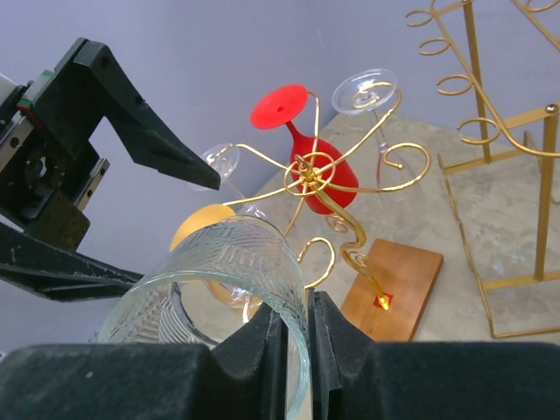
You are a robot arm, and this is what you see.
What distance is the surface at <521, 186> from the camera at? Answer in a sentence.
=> The depth of the surface at <521, 186> is 62cm.
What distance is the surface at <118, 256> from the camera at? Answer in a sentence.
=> The depth of the surface at <118, 256> is 80cm.
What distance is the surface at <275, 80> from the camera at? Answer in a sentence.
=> The depth of the surface at <275, 80> is 86cm.
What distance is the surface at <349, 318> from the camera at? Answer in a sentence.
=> The depth of the surface at <349, 318> is 59cm.
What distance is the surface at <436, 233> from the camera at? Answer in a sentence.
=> The depth of the surface at <436, 233> is 64cm.
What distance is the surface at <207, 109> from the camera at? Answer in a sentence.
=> The depth of the surface at <207, 109> is 79cm.
